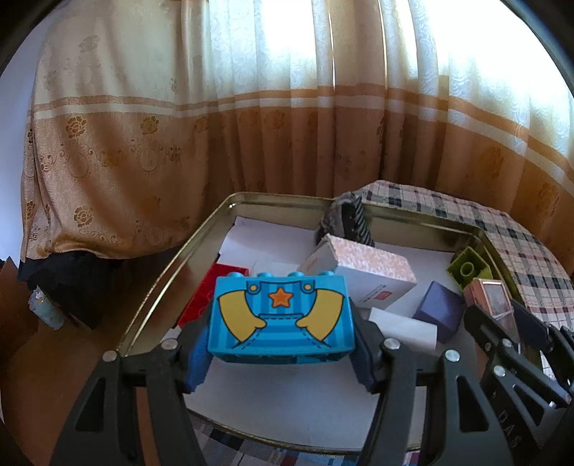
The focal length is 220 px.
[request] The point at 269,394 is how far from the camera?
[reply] 11.3 centimeters
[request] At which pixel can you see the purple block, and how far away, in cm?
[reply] 439,309, 12.8 centimeters
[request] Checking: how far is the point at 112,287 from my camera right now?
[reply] 75.4 centimeters
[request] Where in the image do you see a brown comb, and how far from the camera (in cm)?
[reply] I'd need a view that shows the brown comb, and this one doesn't.
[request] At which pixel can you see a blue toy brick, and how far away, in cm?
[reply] 281,321, 8.9 centimeters
